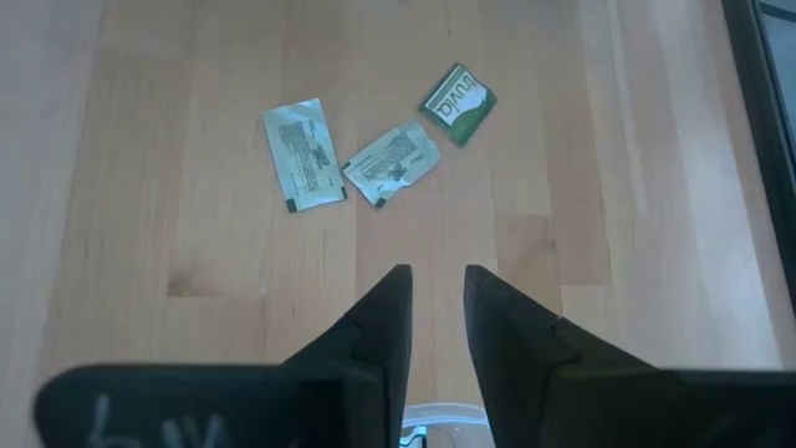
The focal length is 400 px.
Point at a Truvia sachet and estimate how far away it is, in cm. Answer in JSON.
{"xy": [294, 123], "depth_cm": 23.4}
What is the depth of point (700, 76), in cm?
37.4
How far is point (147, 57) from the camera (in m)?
0.217
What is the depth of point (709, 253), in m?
0.326
